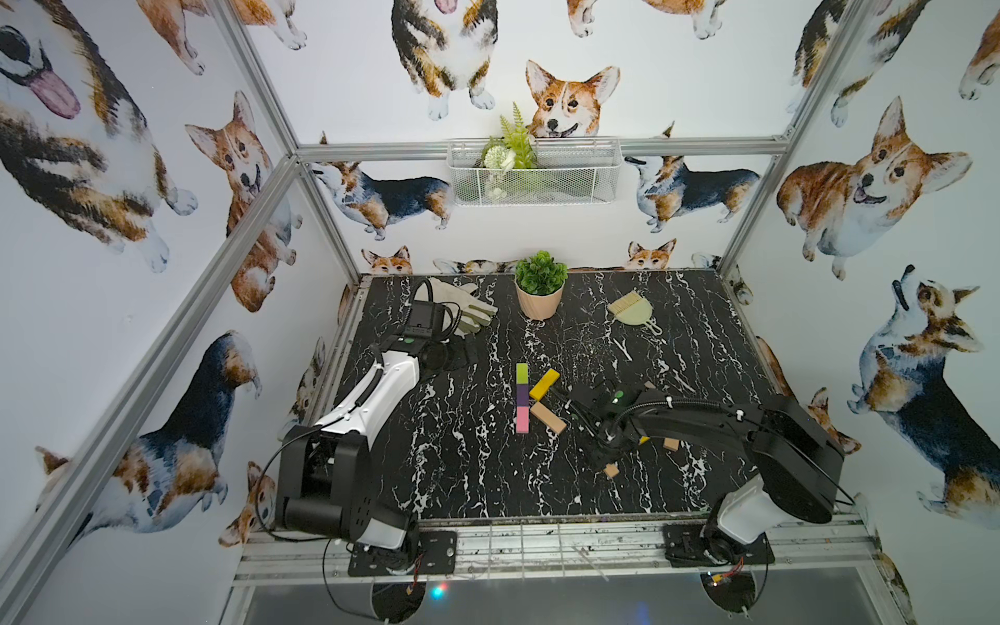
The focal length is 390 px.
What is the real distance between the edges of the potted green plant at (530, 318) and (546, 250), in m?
0.193
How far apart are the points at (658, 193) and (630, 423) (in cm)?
71.3
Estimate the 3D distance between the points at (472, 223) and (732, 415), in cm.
85.9
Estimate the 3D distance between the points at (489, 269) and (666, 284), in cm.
56.3
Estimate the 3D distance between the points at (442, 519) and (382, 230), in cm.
78.8
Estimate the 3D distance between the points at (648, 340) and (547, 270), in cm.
34.4
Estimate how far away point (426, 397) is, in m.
0.974
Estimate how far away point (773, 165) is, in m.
0.990
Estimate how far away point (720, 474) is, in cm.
84.9
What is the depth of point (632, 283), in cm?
122.1
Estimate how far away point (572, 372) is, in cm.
101.0
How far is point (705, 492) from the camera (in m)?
0.828
